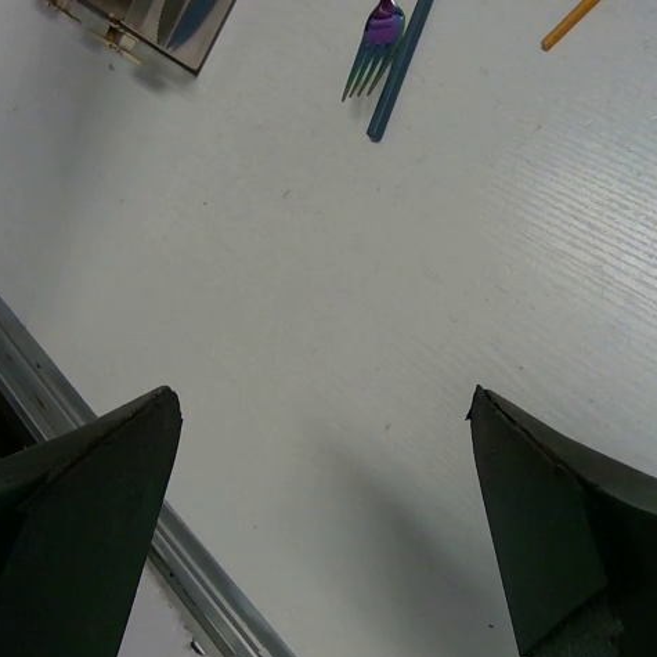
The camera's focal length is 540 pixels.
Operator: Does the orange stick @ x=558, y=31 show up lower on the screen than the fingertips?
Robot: No.
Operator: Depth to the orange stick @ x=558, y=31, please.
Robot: Measured from the camera, the orange stick @ x=558, y=31 is 0.243 m away.
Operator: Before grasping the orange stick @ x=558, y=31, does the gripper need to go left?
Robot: No.
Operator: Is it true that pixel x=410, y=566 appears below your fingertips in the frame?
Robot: Yes.
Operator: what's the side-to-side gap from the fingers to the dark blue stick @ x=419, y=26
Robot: The TCP must translate sideways to align with the dark blue stick @ x=419, y=26, by 0.042 m to the right.
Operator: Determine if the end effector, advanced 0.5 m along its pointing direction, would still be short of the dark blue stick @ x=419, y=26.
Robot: No.
